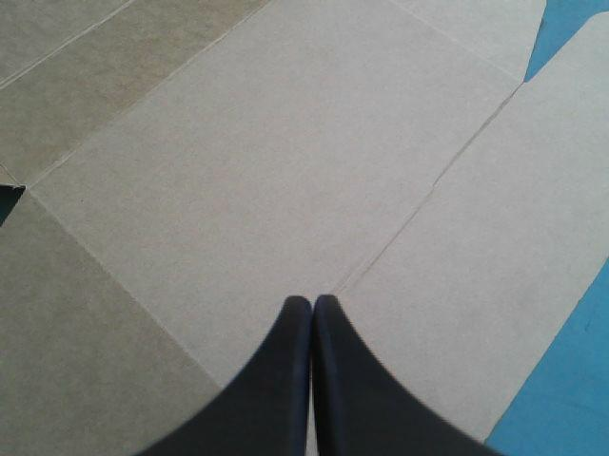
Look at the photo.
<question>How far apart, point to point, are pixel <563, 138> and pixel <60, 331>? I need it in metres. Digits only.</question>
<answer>0.321</answer>
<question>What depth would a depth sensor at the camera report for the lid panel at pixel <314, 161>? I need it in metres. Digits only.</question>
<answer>0.300</answer>
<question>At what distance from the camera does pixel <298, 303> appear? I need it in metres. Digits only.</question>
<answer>0.113</answer>
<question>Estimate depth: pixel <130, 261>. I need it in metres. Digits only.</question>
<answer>0.271</answer>
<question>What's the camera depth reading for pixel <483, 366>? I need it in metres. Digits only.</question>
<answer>0.243</answer>
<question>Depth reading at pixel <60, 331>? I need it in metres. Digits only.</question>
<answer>0.254</answer>
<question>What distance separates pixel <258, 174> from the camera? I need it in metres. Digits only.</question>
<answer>0.296</answer>
